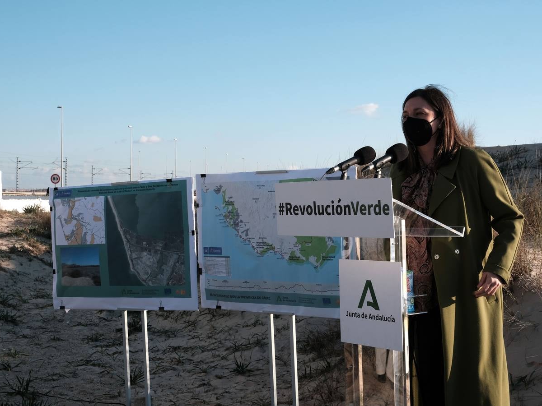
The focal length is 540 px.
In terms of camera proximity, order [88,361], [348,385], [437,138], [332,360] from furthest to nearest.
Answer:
[88,361] > [332,360] > [437,138] > [348,385]

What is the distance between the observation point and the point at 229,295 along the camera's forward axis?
15.5 ft

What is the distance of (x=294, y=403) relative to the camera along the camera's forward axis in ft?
14.2

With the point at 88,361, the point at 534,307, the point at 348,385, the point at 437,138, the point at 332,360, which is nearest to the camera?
the point at 348,385

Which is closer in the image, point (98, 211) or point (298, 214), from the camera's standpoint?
point (298, 214)

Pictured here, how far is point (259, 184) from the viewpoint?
4618 mm

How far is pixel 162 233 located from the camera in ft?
16.5

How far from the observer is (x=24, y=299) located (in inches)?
438

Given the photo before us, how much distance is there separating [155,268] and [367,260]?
9.92 feet

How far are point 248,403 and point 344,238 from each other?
10.6 ft

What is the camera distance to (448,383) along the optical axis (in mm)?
2794

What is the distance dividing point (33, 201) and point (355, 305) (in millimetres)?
28948

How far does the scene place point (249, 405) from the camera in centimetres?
524

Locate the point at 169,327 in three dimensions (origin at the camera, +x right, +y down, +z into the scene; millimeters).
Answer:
(-1658, 2035, 8806)

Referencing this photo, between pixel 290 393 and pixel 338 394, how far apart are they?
667 mm

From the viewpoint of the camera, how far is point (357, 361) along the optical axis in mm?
2506

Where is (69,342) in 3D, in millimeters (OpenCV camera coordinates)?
(-3172, 2192, 8485)

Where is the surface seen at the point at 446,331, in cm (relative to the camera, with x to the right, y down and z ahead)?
(91, 67, 279)

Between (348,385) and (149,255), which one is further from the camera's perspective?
(149,255)

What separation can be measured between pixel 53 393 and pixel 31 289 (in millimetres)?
7457

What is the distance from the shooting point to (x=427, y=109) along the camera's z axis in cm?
300

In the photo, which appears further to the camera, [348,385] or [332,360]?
[332,360]

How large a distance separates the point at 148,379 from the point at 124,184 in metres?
1.84
